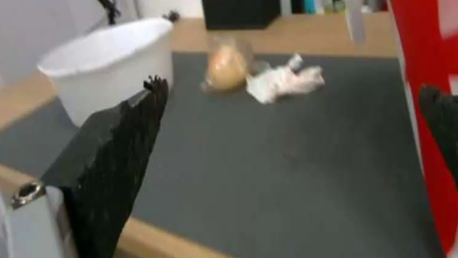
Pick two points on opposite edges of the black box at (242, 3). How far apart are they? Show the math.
Actual size ~ 22.9 cm
Edge pixels: (203, 7), (279, 0)
Size in pixels = sqrt((279 - 203)**2 + (7 - 0)**2) = 76 px
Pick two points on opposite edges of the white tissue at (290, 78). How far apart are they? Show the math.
Actual size ~ 11.4 cm
Edge pixels: (253, 96), (317, 66)
Size in pixels = sqrt((317 - 253)**2 + (96 - 66)**2) = 71 px
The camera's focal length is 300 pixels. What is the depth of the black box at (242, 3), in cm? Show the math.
Depth = focal length * actual size / size in pixels = 300 * 22.9 / 76 = 90.4 cm
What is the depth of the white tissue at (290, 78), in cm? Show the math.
Depth = focal length * actual size / size in pixels = 300 * 11.4 / 71 = 48.2 cm
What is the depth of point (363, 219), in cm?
29.5
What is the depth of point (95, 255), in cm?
7.8
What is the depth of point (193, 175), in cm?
38.6
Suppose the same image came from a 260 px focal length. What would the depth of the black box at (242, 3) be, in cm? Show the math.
Depth = focal length * actual size / size in pixels = 260 * 22.9 / 76 = 78.3 cm
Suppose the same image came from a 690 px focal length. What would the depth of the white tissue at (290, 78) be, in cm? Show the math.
Depth = focal length * actual size / size in pixels = 690 * 11.4 / 71 = 110.8 cm
